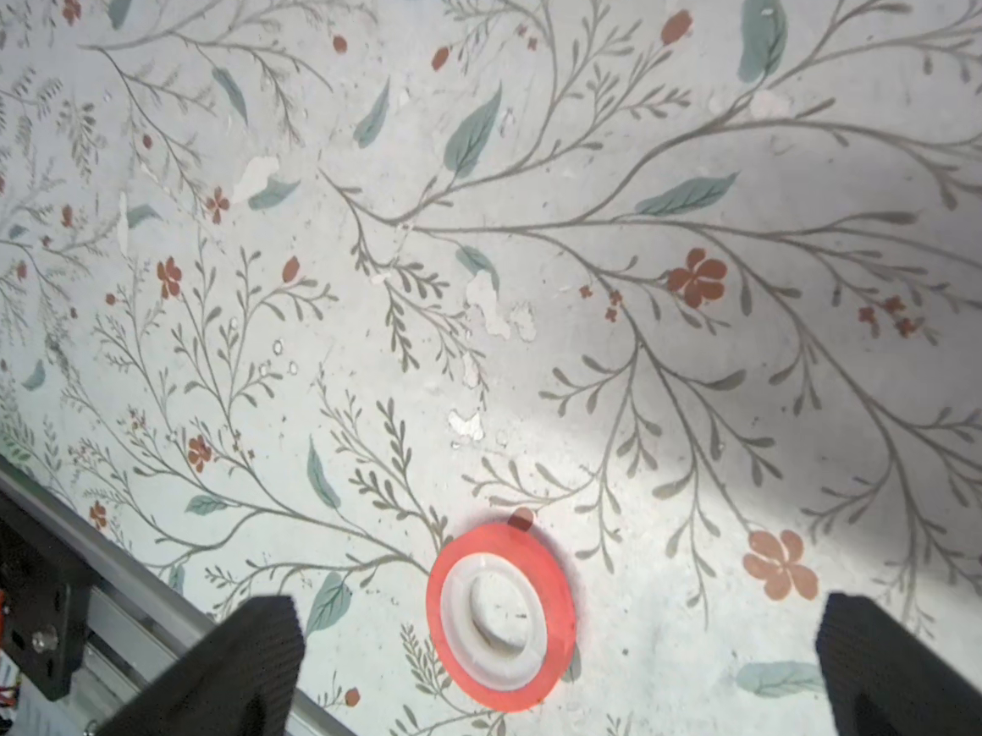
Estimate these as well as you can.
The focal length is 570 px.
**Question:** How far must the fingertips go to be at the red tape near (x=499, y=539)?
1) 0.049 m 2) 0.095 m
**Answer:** 2

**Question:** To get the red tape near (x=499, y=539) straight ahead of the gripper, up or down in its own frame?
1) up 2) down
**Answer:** 2

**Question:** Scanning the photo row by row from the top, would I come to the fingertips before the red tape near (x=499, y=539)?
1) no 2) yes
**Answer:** 1

